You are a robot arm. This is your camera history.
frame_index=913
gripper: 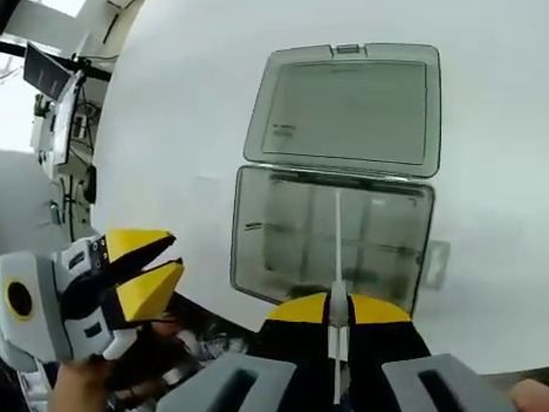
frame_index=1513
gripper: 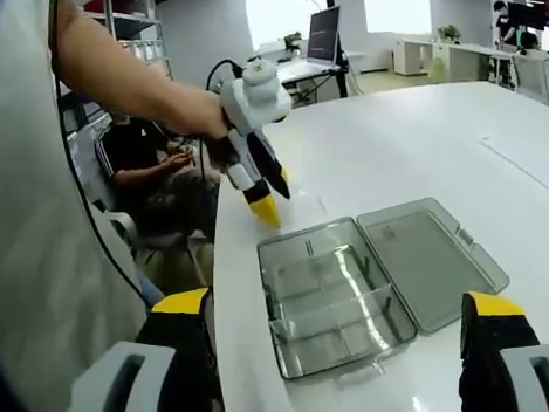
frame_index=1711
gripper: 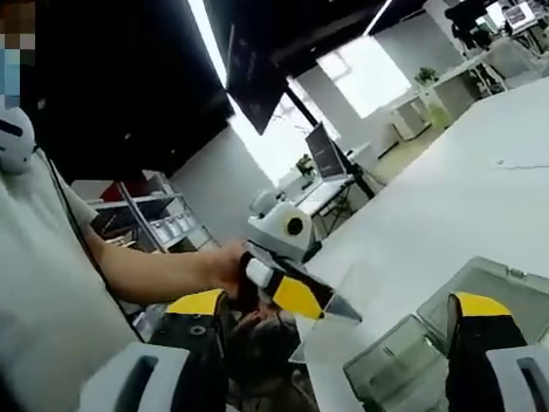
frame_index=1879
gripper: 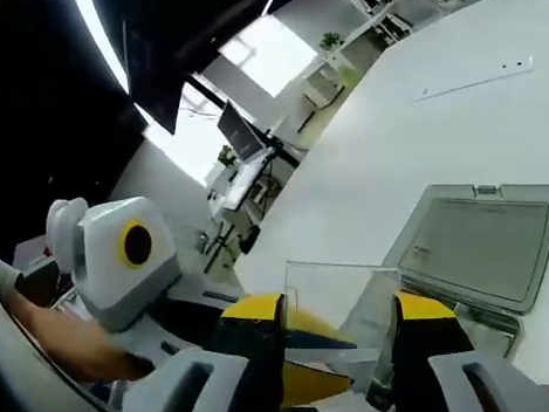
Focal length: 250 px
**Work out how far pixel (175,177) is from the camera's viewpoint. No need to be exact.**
about 385 centimeters

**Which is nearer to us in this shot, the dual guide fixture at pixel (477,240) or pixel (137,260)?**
pixel (137,260)

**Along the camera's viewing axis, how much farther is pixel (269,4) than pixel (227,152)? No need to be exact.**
about 59 centimeters

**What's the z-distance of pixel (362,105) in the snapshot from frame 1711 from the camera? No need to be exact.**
about 409 centimeters

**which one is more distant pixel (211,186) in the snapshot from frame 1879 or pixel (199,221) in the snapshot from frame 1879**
pixel (199,221) in the snapshot from frame 1879

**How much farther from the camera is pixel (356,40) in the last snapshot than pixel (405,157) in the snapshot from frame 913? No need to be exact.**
297 centimeters

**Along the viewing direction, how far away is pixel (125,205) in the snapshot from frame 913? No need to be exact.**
about 44 centimeters

